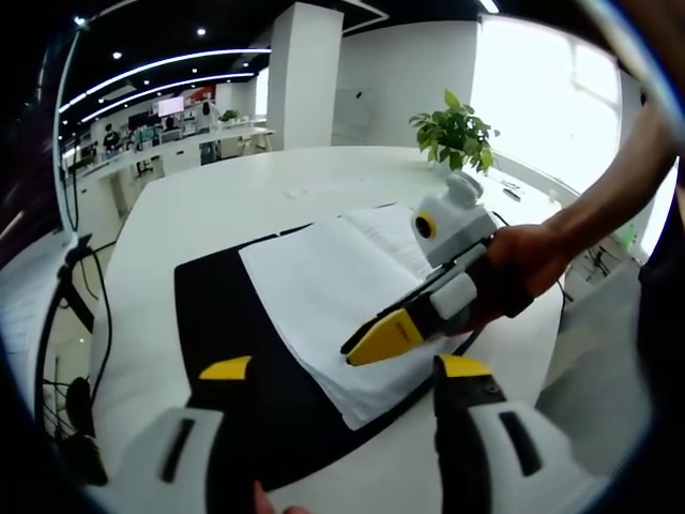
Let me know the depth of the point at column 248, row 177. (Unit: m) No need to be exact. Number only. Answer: 0.63
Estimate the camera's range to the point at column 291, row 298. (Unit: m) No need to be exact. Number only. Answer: 0.26
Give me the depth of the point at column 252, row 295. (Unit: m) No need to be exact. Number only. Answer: 0.26
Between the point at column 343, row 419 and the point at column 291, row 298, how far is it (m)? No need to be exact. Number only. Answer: 0.15
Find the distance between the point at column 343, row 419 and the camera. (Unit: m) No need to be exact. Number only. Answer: 0.15
